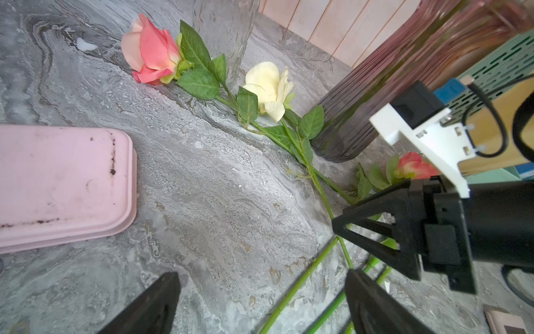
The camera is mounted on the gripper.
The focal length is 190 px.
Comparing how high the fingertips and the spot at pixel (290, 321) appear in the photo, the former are higher.
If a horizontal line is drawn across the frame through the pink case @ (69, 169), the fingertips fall below it.
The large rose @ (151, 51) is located 0.226m from the end effector's fingertips.
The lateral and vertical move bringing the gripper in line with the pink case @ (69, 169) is 0.155m to the left and 0.021m up.
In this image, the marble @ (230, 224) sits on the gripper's left.
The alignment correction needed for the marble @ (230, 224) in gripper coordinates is 0.035m to the left and 0.055m down.
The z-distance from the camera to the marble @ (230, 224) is 0.207m.
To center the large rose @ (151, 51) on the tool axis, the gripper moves 0.116m to the left and 0.104m up.
